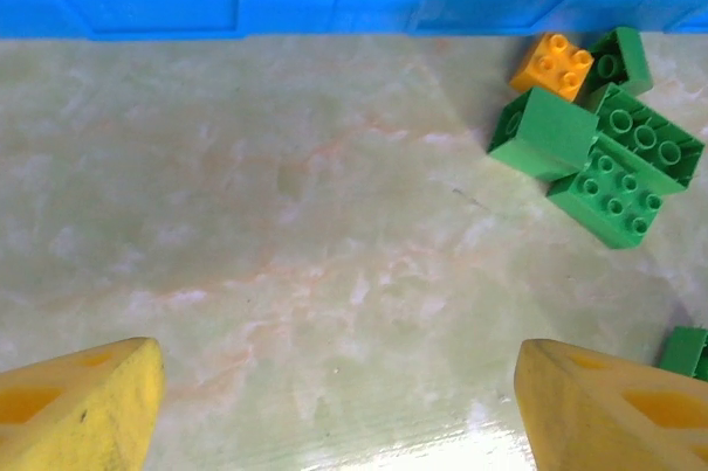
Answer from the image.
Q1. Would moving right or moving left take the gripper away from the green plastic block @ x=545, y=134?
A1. left

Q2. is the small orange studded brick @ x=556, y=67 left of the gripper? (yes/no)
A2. no

